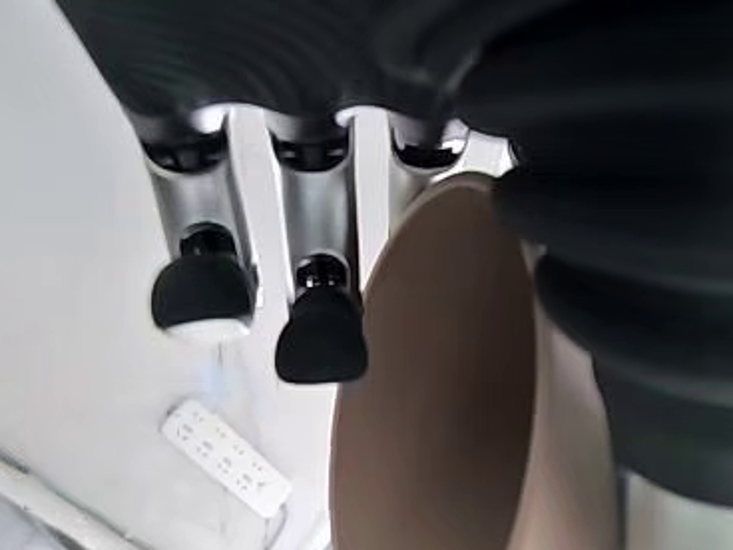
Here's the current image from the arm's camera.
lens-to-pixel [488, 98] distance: 6.6 cm
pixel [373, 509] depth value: 15.8 cm
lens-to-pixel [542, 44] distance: 5.9 cm
